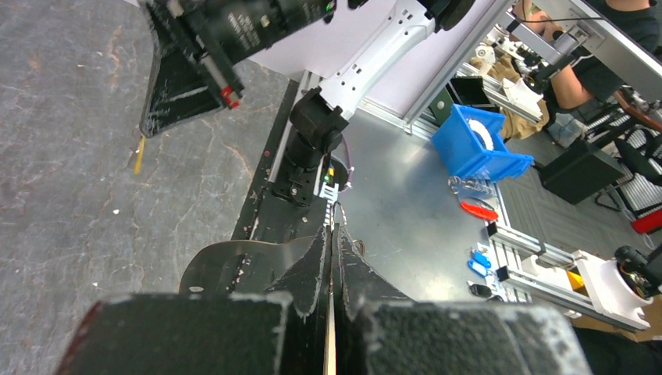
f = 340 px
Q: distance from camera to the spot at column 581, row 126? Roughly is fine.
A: 143 inches.
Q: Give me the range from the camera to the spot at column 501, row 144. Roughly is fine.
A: The spot at column 501, row 144 sits about 36 inches away.
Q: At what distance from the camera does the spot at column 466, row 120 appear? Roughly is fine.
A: 32 inches, roughly.
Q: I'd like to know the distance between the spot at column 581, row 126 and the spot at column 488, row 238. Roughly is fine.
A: Approximately 149 inches.
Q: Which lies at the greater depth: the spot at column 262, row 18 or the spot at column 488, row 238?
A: Probably the spot at column 488, row 238.
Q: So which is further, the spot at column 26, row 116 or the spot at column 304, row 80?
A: The spot at column 304, row 80, it's more distant.
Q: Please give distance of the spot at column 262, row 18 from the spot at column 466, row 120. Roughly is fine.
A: My estimate is 26 inches.
